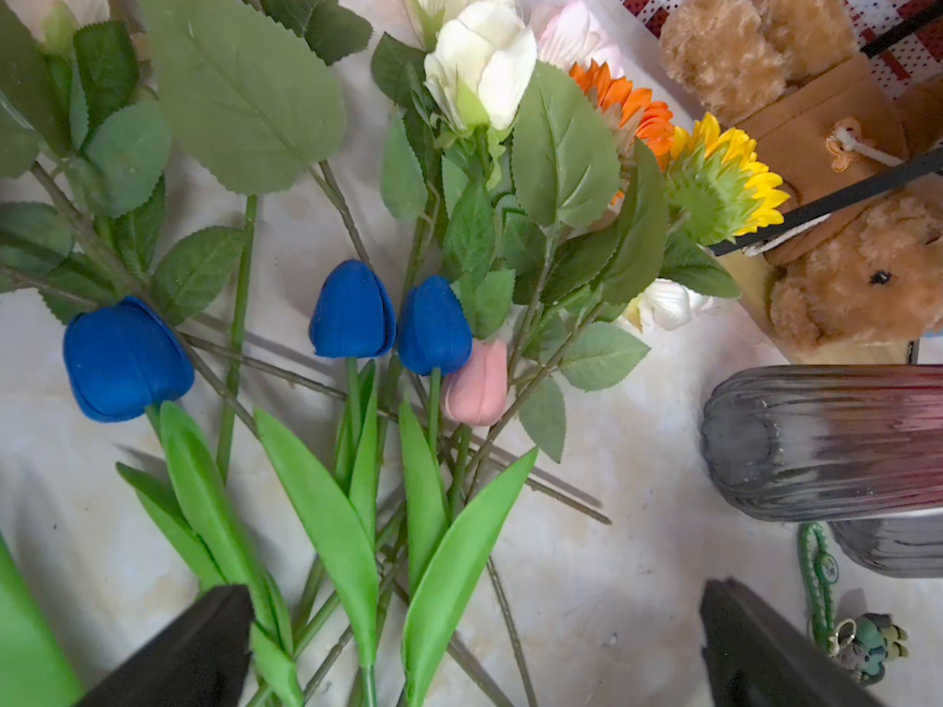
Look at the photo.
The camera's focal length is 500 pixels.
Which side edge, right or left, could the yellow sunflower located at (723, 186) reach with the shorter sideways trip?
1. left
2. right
2
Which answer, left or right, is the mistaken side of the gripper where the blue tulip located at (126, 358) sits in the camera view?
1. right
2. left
1
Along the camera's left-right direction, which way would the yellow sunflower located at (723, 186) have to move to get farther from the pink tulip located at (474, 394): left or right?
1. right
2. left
1
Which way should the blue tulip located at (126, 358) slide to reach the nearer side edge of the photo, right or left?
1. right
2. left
2
